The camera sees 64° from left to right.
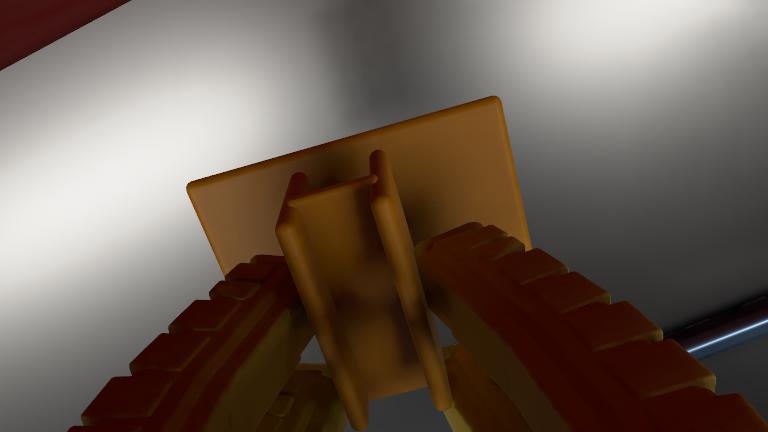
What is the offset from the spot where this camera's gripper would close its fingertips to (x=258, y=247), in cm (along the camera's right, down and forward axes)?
(-3.1, -1.9, 1.3)

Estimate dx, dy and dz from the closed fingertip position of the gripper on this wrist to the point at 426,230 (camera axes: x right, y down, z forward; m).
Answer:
(0.012, -0.024, 0.013)

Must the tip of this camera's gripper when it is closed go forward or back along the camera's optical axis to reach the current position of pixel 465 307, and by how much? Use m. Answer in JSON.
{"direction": "back", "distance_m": 0.032}

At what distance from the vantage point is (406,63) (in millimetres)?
261

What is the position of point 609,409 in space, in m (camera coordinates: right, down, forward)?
(0.030, 0.026, 0.081)

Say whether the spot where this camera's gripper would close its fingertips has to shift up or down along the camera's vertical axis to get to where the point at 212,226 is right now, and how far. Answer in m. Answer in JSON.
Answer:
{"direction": "up", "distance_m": 0.025}

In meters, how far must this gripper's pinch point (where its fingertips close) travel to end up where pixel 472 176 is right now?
0.044

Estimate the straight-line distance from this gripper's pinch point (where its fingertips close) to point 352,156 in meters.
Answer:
0.043

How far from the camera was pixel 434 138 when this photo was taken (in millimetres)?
148

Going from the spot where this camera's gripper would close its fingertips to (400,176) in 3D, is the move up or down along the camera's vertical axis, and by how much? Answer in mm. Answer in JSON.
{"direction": "up", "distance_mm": 37}

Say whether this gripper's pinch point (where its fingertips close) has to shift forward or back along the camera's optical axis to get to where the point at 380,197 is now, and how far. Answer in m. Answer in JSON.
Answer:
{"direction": "back", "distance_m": 0.036}

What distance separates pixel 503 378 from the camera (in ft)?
0.345

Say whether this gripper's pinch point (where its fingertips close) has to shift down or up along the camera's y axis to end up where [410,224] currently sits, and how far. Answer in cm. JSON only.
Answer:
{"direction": "up", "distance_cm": 2.5}

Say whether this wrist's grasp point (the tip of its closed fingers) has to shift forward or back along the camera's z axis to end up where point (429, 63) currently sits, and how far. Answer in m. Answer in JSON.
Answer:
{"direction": "forward", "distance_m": 0.117}

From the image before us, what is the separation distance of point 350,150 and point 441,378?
0.058 m

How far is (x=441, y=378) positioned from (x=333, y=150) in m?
0.059

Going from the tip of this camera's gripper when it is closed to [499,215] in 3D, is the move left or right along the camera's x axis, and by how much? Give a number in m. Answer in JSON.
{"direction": "right", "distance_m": 0.030}

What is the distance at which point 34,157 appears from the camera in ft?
0.888

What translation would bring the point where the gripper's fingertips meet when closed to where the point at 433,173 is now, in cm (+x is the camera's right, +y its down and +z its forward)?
(1.3, -3.8, 0.7)

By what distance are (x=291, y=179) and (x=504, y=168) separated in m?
0.053
